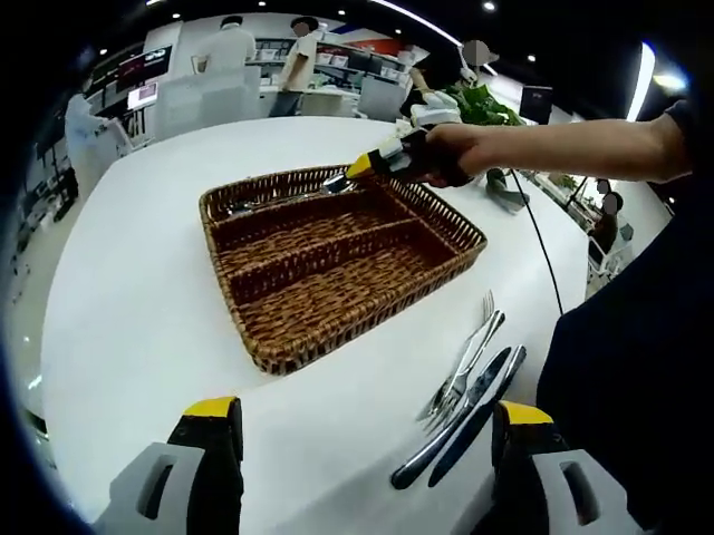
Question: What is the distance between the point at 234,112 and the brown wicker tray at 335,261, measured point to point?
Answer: 250.2 cm

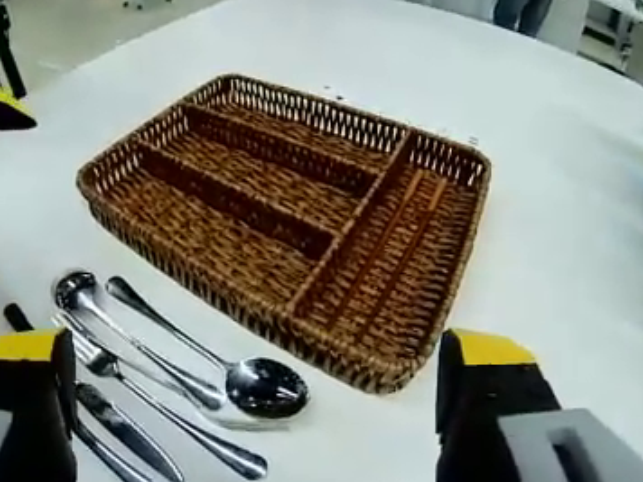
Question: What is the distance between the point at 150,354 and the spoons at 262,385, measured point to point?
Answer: 9.7 cm

